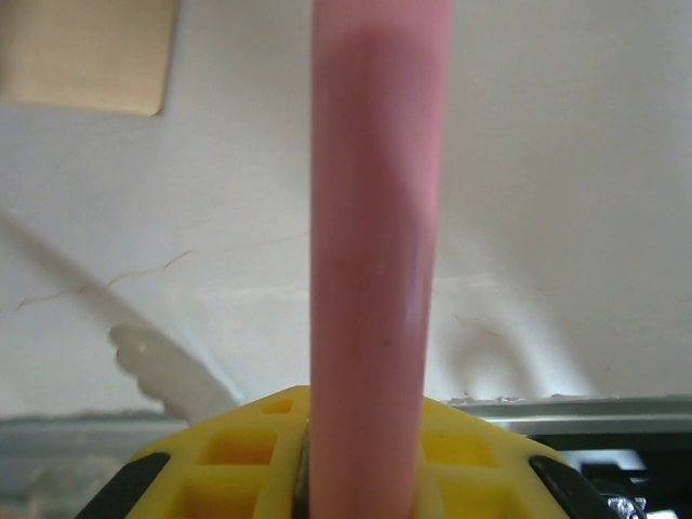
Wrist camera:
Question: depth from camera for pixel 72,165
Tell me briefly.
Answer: 0.181 meters, roughly.

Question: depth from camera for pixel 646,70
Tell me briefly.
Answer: 0.155 meters, roughly.

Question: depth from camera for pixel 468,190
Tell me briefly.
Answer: 0.173 meters, roughly.

